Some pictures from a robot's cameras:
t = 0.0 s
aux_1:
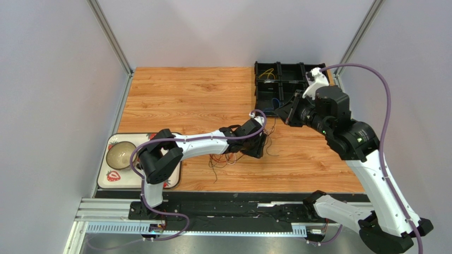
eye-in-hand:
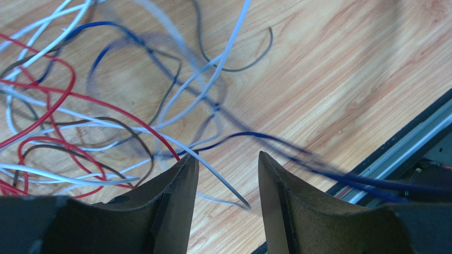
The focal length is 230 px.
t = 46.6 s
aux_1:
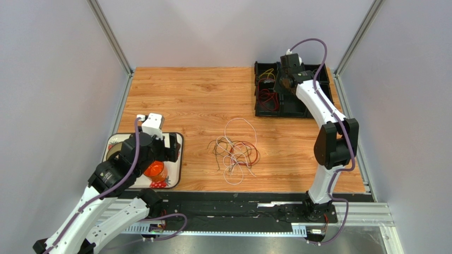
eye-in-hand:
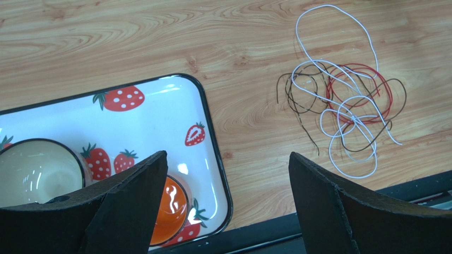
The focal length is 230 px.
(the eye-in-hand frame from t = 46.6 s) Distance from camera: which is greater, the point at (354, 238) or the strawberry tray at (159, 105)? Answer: the strawberry tray at (159, 105)
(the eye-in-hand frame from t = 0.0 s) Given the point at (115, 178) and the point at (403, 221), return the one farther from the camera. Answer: the point at (115, 178)
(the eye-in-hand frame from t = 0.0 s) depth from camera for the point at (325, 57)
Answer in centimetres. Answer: 21.3 cm
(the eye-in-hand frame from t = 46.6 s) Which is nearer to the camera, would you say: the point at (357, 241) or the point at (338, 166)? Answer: the point at (357, 241)
